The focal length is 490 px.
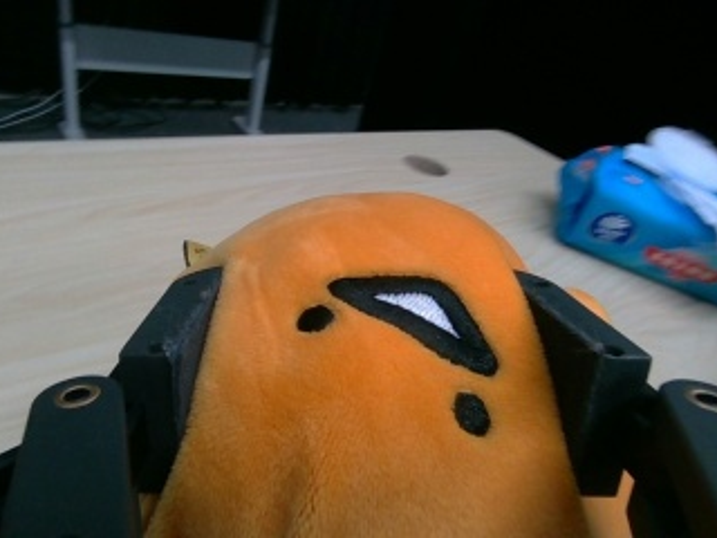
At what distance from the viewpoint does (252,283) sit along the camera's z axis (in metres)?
0.088

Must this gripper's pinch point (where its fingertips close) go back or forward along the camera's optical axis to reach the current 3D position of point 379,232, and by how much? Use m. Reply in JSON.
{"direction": "back", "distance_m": 0.018}

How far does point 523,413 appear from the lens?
0.078 metres

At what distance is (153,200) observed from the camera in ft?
1.076

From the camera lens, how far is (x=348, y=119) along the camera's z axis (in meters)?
2.659

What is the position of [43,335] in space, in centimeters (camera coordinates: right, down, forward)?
(-14.7, 3.1, 21.3)

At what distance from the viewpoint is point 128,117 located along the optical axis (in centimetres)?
196.6

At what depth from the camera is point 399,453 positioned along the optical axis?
69 millimetres

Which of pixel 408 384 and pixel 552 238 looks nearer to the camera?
pixel 408 384

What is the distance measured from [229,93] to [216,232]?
7.305 feet

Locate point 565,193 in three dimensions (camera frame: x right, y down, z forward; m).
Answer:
(0.186, -0.068, 0.456)

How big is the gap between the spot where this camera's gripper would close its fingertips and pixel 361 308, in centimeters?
3.0

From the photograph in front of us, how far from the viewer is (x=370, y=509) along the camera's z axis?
0.212 ft

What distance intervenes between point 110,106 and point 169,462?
2326 mm

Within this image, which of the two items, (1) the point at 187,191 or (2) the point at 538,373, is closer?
(2) the point at 538,373

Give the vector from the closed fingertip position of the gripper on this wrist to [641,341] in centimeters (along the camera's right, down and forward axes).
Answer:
(19.6, 4.4, 24.2)

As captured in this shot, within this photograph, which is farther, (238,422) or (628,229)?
(628,229)

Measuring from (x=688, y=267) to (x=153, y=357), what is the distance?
18.13 inches

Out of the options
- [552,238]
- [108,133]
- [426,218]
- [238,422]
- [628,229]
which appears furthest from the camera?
[108,133]

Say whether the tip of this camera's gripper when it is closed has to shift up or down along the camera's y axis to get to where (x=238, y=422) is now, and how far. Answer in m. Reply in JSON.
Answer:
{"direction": "down", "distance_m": 0.017}

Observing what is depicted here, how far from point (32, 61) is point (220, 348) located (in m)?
2.301

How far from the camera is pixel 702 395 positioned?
0.231 ft

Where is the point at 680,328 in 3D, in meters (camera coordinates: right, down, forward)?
(0.240, 0.045, 0.386)

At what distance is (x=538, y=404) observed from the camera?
0.260ft

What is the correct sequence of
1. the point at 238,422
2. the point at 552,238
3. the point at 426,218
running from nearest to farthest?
the point at 238,422, the point at 426,218, the point at 552,238

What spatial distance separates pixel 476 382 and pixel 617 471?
0.082 ft

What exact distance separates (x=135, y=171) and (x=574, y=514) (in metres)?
0.360
